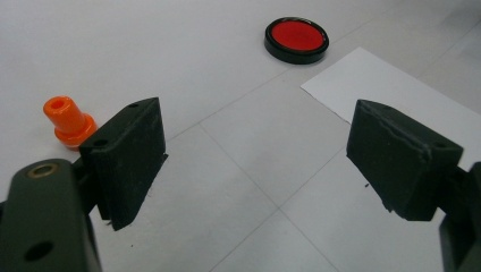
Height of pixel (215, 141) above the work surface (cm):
0.0
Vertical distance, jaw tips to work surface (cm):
7.5
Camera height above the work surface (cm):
15.9
